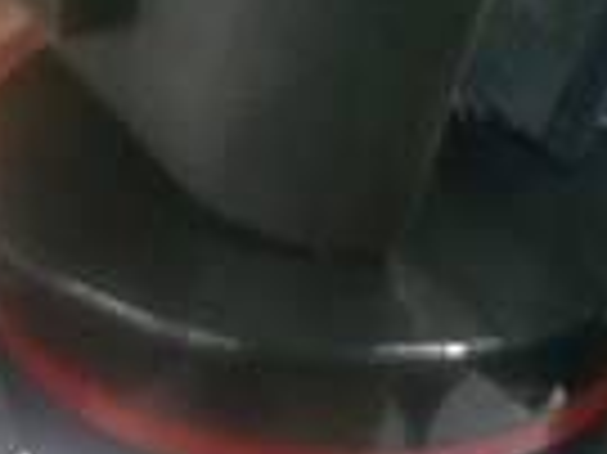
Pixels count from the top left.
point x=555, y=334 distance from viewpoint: 67 mm
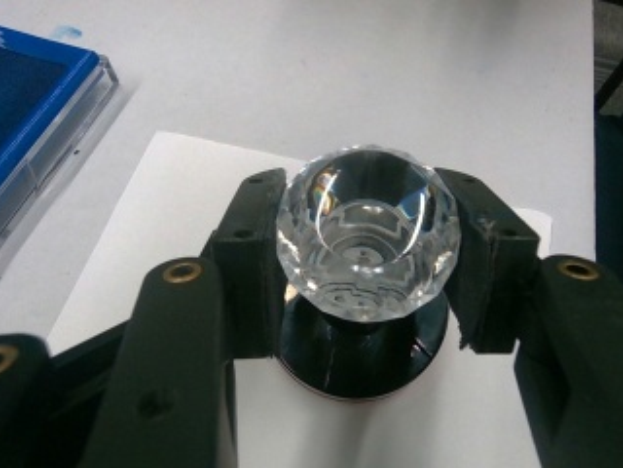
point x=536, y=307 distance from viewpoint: 70 mm
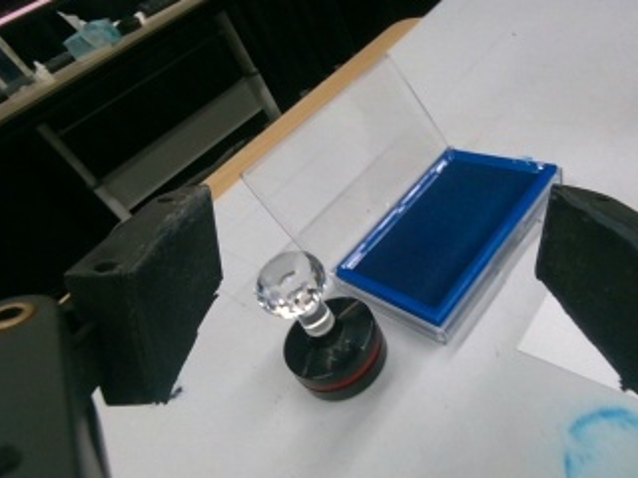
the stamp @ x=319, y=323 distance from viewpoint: 220 mm
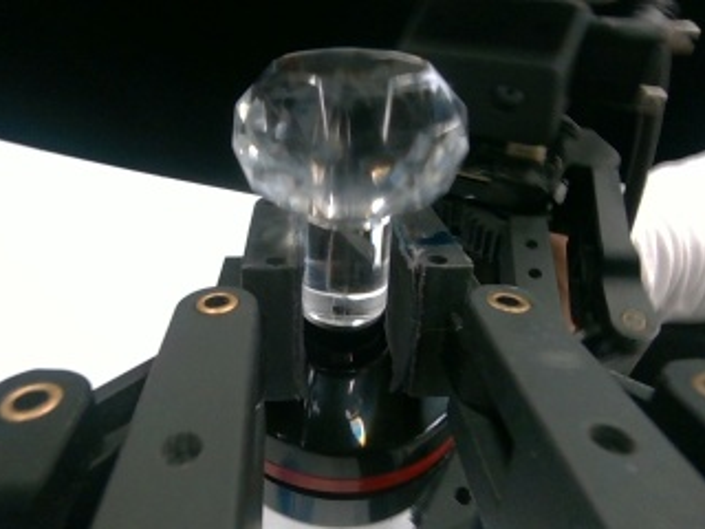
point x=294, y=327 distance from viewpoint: 81 mm
